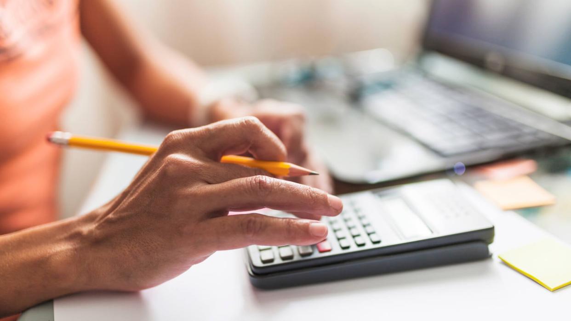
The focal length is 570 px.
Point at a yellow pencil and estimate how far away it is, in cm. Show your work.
Location: (150, 150)
Edge pixels: (47, 136), (316, 172)
Apparent size = √((316 - 47)² + (172 - 136)²) = 271 px
Actual size ≈ 17.8 cm
Depth = focal length · actual size / apparent size = 570 · 17.8 / 271 = 37.4 cm
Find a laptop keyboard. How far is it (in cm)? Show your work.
Location: (450, 118)
Edge pixels: (368, 96), (561, 139)
Apparent size = √((561 - 368)² + (139 - 96)²) = 198 px
Actual size ≈ 17.0 cm
Depth = focal length · actual size / apparent size = 570 · 17.0 / 198 = 48.9 cm
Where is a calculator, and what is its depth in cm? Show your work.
Location: (382, 237)
Edge pixels: (247, 268), (480, 213)
Apparent size = √((480 - 247)² + (268 - 213)²) = 239 px
Actual size ≈ 14.0 cm
Depth = focal length · actual size / apparent size = 570 · 14.0 / 239 = 33.4 cm
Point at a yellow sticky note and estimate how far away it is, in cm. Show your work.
Location: (515, 193)
Edge pixels: (474, 186), (554, 198)
Apparent size = √((554 - 474)² + (198 - 186)²) = 81 px
Actual size ≈ 5.8 cm
Depth = focal length · actual size / apparent size = 570 · 5.8 / 81 = 40.8 cm
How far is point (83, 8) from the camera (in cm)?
60.1
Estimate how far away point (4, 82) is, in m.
0.456
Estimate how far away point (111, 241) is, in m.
0.322
